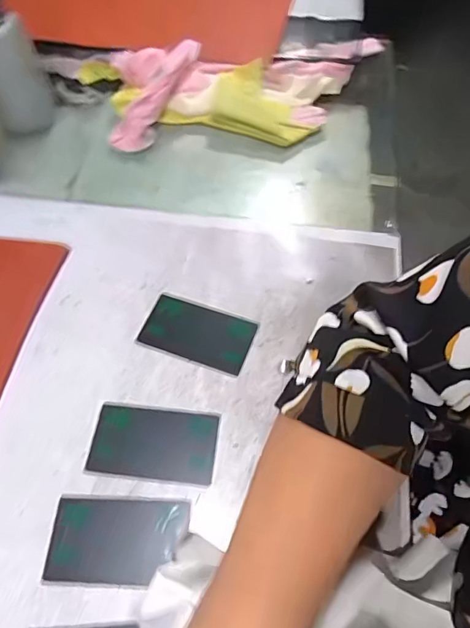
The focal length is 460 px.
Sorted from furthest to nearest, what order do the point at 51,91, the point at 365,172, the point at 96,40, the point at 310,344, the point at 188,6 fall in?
the point at 96,40, the point at 188,6, the point at 51,91, the point at 365,172, the point at 310,344

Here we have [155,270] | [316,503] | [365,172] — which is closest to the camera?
[316,503]

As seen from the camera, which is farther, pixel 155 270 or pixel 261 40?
pixel 261 40

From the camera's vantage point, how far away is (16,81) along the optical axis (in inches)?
18.40

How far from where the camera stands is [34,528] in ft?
0.954

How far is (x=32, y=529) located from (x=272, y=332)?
0.212 m

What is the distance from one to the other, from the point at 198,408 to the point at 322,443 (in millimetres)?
123

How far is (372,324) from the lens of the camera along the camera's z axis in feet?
0.777

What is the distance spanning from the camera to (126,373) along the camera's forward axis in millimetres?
345

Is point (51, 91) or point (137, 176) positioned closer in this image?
point (137, 176)

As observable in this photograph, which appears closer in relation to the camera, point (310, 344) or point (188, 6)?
point (310, 344)

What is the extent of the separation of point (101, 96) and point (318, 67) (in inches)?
10.00

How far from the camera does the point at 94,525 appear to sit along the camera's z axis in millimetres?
293

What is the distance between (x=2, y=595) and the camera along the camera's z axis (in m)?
0.272

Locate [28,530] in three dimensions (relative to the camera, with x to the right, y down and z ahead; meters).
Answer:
(-0.131, 0.137, 0.291)

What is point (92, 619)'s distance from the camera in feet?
0.865

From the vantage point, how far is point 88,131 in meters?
0.519

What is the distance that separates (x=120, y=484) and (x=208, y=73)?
442 millimetres

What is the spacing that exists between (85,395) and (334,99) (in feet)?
1.360

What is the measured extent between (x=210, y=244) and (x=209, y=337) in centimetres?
9.4

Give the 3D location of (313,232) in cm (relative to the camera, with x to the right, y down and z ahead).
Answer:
(7.1, -7.3, 41.3)

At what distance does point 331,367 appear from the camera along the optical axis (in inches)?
9.26

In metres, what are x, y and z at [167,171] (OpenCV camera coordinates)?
(-0.068, -0.143, 0.461)
